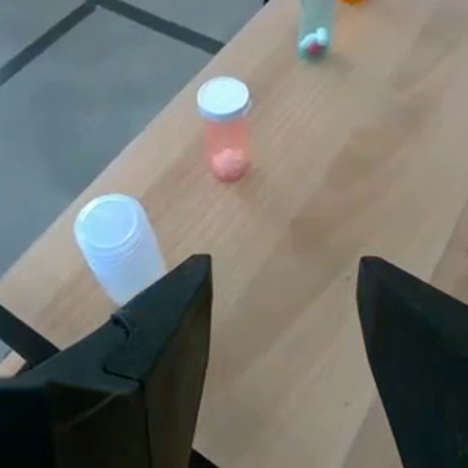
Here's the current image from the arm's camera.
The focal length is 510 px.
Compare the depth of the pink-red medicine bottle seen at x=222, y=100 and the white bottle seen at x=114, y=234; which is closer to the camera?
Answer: white bottle
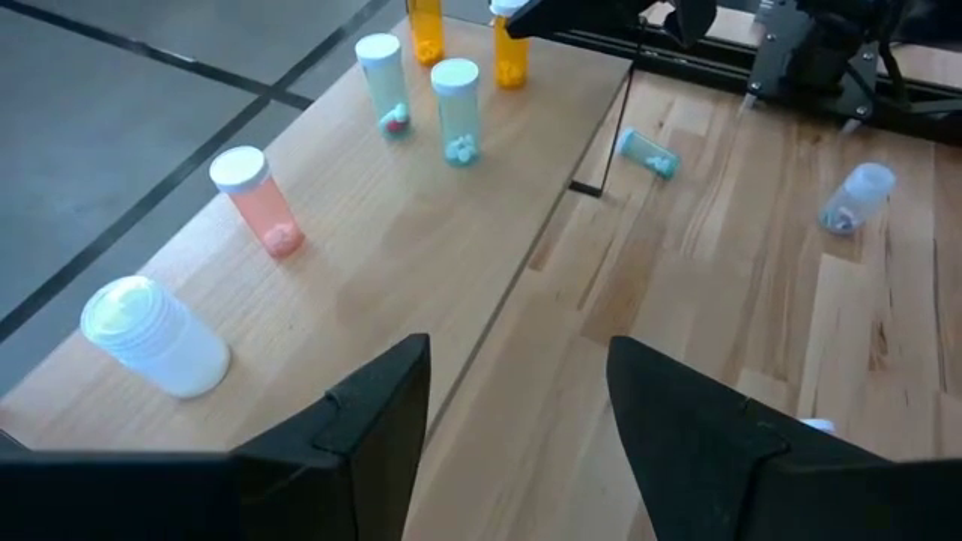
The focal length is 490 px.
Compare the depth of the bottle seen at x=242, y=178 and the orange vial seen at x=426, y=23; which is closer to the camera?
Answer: bottle
